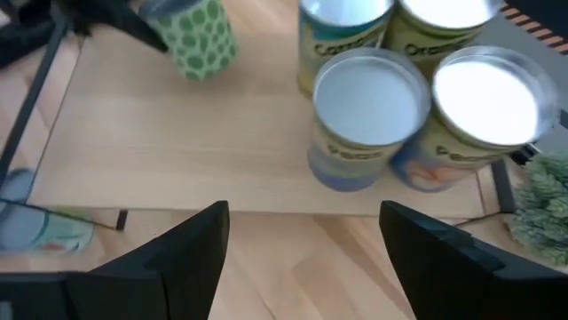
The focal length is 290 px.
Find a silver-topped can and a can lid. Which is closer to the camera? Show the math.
Silver-topped can: at (342, 23), depth ≈ 19.4 cm
Can lid: at (495, 97), depth ≈ 17.2 cm
Compare the depths: 17.2 < 19.4
Closer: can lid
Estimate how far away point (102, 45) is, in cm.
32.5
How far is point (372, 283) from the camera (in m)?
0.358
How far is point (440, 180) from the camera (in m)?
0.219
